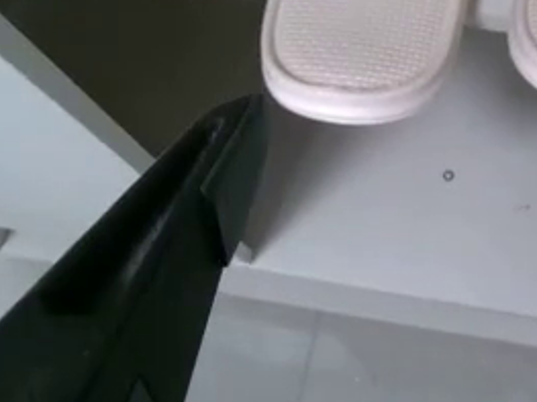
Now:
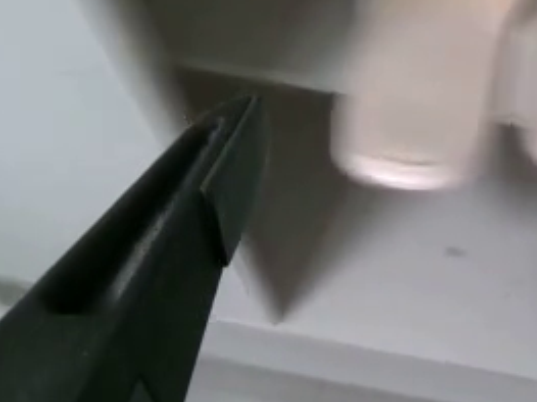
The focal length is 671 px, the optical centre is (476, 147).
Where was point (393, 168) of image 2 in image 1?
[339, 96]
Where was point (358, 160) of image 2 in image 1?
[294, 87]
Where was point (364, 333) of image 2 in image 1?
[349, 269]
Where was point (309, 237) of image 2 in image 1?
[284, 163]
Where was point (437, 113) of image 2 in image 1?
[397, 21]
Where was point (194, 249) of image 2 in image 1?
on the gripper
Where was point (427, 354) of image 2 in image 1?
[421, 290]
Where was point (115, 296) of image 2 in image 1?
on the gripper
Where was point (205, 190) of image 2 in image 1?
on the gripper
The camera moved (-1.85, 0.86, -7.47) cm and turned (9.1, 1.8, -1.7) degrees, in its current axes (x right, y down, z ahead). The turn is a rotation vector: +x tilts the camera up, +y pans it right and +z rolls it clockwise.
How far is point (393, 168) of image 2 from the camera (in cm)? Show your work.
Same point in image 1: (339, 96)
Lens distortion: small
With the camera's turn undone = (339, 96) rotated by (-9.1, -1.8, 1.7) degrees = (317, 198)
Disparity in x = 317 - 393 = -76 px
Pixels from centre = 317 - 476 = -159 px
Depth = (focal length × move right - pixels from centre × move ahead) / disparity = (671 × (-1.85) - (-159) × (-7.47)) / (-76) = (-1241.35 - 1187.73) / (-76) = -2429.08 / (-76) = 32.0 cm
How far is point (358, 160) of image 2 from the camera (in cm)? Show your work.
Same point in image 1: (294, 87)
Lens distortion: small
With the camera's turn undone = (294, 87) rotated by (-9.1, -1.8, 1.7) degrees = (272, 188)
Disparity in x = 272 - 358 = -86 px
Pixels from centre = 272 - 476 = -204 px
Depth = (focal length × move right - pixels from centre × move ahead) / disparity = (671 × (-1.85) - (-204) × (-7.47)) / (-86) = (-1241.35 - 1523.88) / (-86) = -2765.23 / (-86) = 32.2 cm
